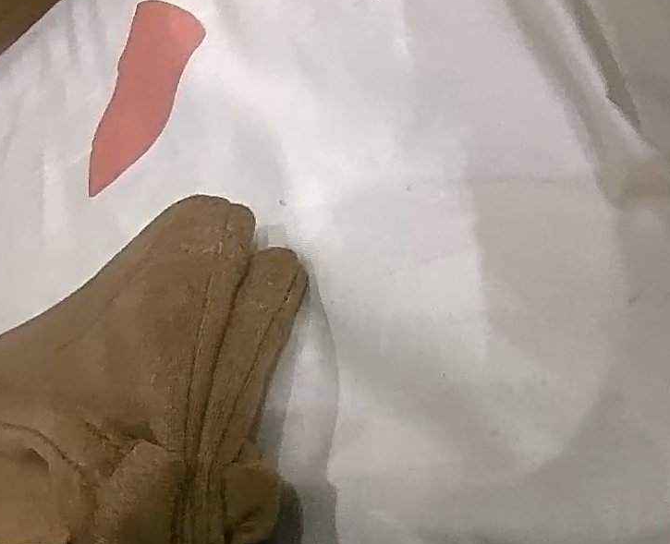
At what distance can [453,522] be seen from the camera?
12.3 centimetres

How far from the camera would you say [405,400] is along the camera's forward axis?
0.14 m

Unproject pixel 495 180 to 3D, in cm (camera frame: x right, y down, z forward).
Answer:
(3.4, -2.0, 14.3)

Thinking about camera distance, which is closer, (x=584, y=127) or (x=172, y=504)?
(x=172, y=504)

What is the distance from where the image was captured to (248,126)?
0.20 m

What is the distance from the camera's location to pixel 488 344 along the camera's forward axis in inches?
5.21

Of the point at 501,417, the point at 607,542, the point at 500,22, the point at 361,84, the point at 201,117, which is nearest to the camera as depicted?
the point at 607,542

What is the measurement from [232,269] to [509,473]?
7.0cm

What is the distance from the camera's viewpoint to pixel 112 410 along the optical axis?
5.51 inches

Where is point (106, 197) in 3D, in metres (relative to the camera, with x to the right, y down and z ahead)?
(-0.077, -0.027, 0.227)

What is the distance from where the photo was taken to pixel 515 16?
0.495 ft

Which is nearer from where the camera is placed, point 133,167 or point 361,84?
point 361,84

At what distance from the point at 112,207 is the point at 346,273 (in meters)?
0.10

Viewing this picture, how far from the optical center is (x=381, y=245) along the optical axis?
0.512 ft

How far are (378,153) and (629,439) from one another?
0.289 feet

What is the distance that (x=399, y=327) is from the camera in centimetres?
14.6

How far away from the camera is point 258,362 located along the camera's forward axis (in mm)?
142

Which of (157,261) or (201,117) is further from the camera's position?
(201,117)

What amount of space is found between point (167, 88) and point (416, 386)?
142 mm

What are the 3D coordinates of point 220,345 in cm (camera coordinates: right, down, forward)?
(-2.3, 1.5, 14.0)

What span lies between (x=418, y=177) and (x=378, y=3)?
0.06 meters

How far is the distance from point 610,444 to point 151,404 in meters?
0.09

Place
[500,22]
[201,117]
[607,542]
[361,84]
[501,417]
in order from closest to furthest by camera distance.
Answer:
[607,542] < [501,417] < [500,22] < [361,84] < [201,117]
